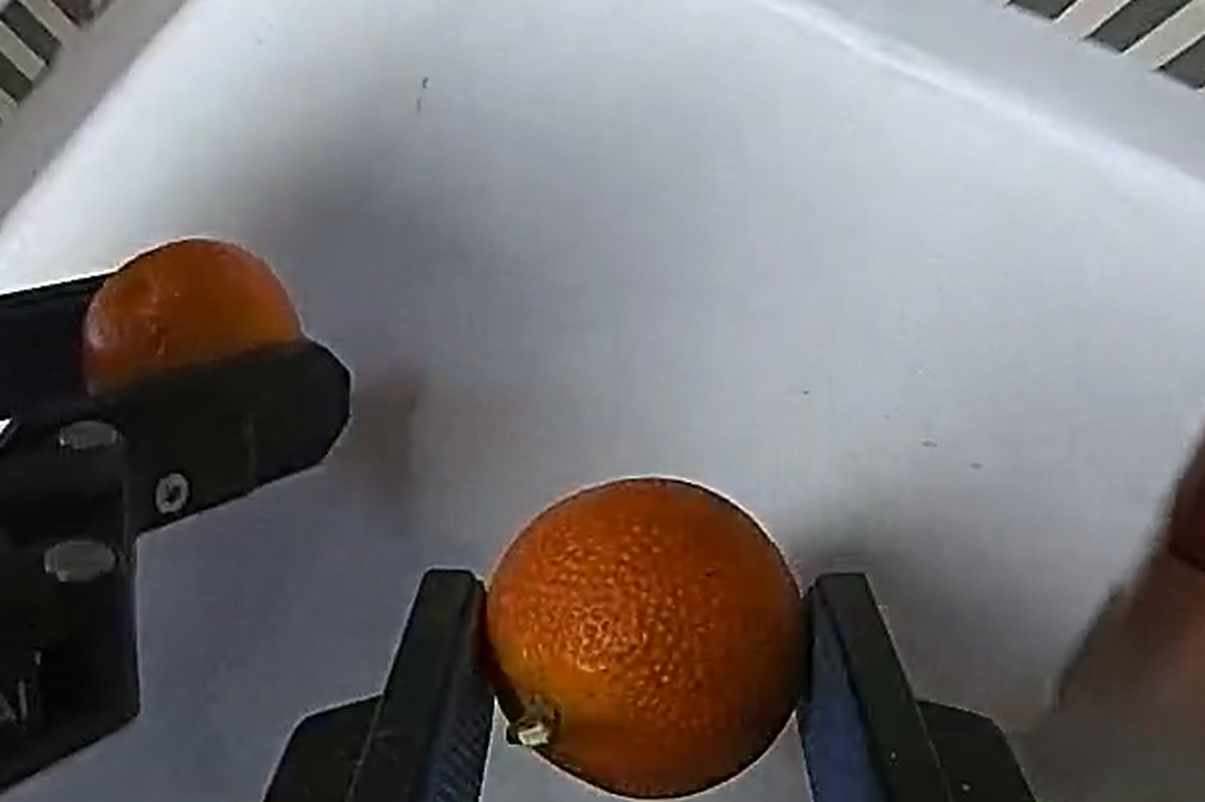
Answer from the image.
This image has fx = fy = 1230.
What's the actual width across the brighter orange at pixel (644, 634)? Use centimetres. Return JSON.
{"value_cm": 2.9}
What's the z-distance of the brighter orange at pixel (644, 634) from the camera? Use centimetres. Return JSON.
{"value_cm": 10.2}
